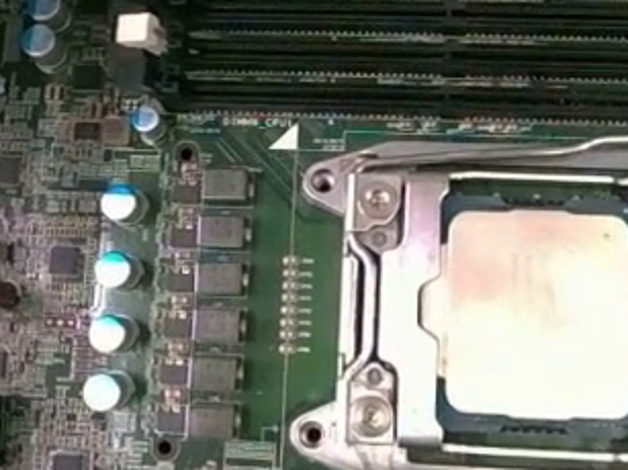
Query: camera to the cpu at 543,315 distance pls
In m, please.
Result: 0.169 m
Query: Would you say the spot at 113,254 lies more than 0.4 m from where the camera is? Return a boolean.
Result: false
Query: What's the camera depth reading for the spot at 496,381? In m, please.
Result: 0.168 m
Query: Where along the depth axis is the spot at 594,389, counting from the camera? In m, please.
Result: 0.166 m
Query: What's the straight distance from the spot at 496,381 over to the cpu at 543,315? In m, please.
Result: 0.017 m
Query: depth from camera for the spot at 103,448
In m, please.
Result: 0.179 m
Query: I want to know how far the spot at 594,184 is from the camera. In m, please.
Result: 0.176 m
